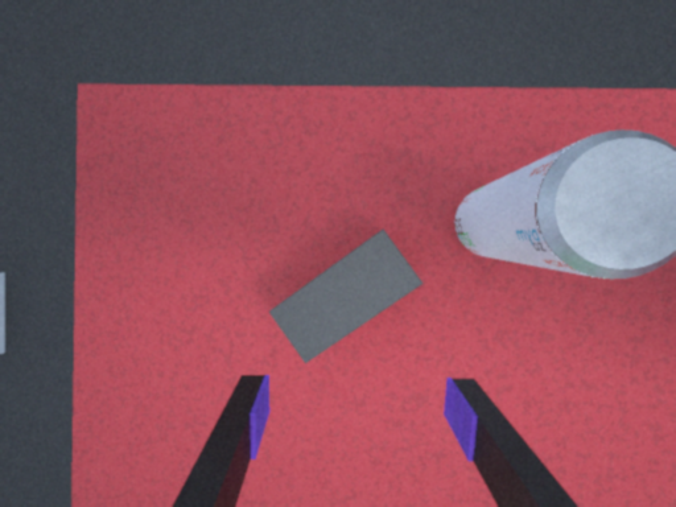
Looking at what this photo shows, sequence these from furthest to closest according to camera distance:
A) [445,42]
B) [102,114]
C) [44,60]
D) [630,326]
[44,60]
[445,42]
[102,114]
[630,326]

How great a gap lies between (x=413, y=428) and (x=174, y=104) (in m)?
0.338

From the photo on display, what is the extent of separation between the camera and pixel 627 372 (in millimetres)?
234

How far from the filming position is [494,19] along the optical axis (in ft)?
2.919

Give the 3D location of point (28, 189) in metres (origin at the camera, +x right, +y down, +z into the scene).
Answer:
(-1.101, -0.228, 1.114)

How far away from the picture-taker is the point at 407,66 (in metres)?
0.927

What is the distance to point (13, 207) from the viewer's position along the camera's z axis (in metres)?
1.126

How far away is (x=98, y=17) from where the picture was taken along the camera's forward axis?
1045 millimetres

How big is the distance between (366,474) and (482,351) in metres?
0.142

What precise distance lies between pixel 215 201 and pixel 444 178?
18.9 centimetres

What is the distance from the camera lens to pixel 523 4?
2.881 ft

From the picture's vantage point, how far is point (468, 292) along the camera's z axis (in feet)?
0.806

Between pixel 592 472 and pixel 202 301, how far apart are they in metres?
0.340

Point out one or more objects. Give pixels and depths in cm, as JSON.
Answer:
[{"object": "can", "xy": [581, 209], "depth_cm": 11.0}, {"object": "box", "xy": [345, 296], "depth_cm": 21.1}]

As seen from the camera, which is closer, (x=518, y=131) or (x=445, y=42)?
(x=518, y=131)

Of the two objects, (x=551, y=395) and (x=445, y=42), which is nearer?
(x=551, y=395)

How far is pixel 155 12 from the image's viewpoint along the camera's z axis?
1018 millimetres

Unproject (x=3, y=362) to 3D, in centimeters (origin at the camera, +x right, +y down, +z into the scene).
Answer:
(-124.7, 40.6, 116.8)
